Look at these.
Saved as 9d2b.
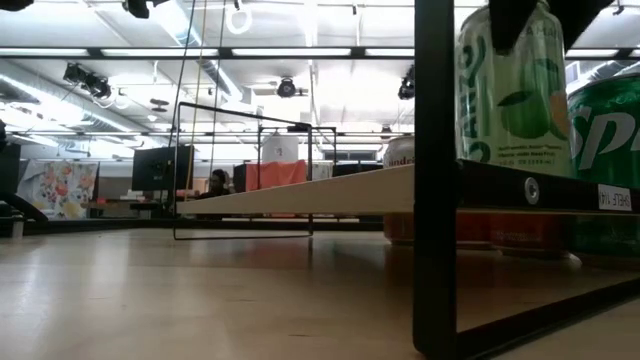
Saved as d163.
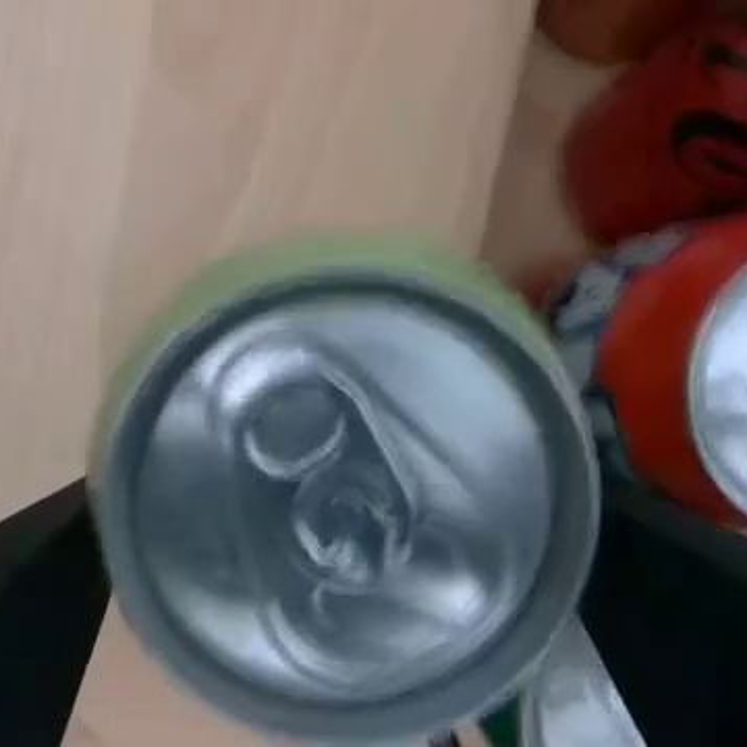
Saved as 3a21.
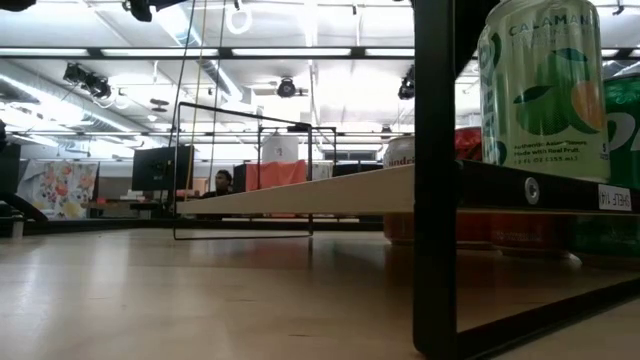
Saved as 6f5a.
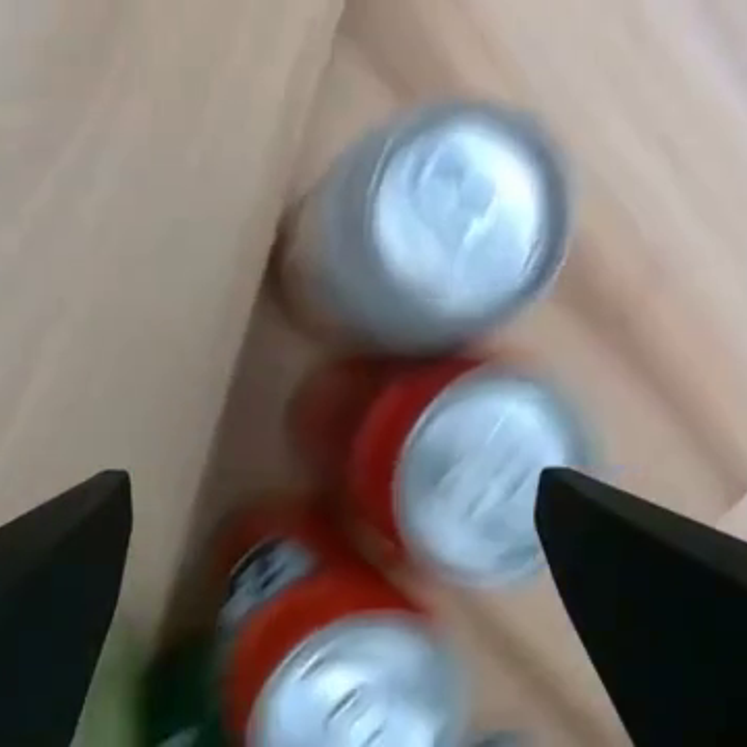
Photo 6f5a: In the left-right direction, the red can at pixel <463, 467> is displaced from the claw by 3.5 cm to the right.
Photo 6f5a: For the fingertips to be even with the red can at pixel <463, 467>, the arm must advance 5.3 cm.
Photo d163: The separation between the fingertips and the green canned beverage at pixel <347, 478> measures 2.8 cm.
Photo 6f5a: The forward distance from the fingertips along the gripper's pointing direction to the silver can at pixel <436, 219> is 7.3 cm.
